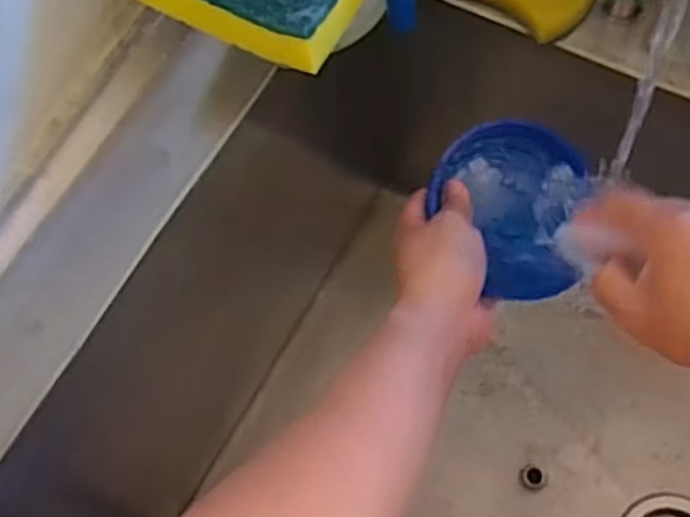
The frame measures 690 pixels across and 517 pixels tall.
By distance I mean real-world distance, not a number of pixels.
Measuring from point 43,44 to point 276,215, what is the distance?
25.9cm

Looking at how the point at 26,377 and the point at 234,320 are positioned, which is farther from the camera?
the point at 234,320

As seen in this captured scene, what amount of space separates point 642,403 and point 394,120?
0.393 metres

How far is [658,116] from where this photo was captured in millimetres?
857

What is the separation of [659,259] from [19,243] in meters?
0.401

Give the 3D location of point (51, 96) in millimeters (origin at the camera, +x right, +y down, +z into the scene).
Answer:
(-196, -109, 541)

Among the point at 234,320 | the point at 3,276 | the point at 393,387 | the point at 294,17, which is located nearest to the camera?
the point at 393,387

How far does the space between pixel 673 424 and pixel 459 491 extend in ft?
0.772

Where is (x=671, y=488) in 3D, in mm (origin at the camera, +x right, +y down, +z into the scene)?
(333, 233, 790)

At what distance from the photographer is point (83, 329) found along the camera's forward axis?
50.9 centimetres

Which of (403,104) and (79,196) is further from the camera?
(403,104)

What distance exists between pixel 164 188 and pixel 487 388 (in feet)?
1.538

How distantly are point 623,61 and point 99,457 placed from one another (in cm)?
49.8

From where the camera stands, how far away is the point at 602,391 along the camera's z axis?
844 millimetres

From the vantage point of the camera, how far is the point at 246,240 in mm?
684

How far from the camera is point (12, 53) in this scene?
49.9cm

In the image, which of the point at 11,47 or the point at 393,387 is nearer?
the point at 393,387

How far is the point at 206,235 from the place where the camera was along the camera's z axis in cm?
60.8

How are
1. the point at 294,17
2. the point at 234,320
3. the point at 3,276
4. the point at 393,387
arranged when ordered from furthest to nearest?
1. the point at 234,320
2. the point at 3,276
3. the point at 294,17
4. the point at 393,387

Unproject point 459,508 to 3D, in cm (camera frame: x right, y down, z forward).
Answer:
(12.5, 26.7, 85.2)

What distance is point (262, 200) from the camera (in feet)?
2.215

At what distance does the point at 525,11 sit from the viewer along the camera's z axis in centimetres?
53.4

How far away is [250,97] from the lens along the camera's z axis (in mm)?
557
